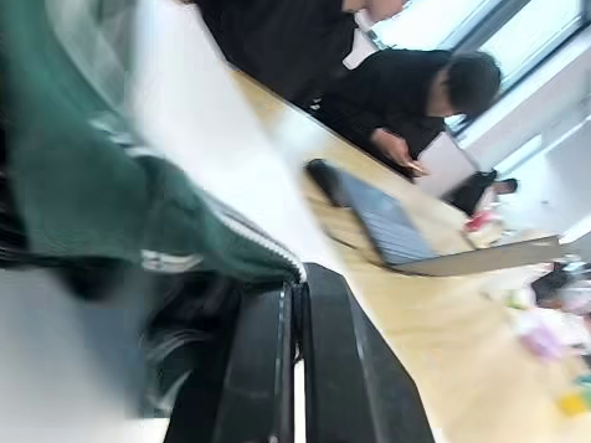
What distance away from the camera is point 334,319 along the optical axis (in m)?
0.068

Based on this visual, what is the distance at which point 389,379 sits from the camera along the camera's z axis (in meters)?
0.059

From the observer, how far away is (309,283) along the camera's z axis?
0.255 feet

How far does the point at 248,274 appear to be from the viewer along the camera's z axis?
0.080 m

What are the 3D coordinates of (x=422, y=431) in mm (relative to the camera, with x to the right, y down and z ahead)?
(19, 32, 54)

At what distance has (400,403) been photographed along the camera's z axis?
5.7 centimetres

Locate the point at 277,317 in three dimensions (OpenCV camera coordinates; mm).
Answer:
(-3, 18, 69)

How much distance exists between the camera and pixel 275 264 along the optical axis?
8.1 centimetres

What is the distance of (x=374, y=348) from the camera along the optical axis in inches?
2.51

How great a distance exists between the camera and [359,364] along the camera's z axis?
0.060m

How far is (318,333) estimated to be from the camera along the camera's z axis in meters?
0.065

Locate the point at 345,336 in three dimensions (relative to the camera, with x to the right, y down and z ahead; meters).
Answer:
(0.009, 0.020, 0.065)
